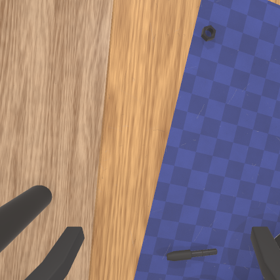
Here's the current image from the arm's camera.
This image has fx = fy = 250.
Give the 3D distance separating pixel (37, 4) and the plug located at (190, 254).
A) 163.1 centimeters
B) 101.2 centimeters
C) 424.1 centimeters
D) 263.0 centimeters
B

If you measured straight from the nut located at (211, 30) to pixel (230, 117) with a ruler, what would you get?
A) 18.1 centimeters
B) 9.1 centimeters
B

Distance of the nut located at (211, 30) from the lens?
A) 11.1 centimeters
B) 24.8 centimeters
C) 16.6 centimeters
B

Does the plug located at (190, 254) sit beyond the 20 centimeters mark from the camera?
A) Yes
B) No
A

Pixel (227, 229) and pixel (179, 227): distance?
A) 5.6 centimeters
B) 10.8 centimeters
A

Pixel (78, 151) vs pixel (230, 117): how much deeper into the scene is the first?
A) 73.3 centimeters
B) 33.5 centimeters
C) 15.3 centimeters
A

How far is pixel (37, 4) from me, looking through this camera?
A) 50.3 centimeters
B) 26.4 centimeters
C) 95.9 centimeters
C

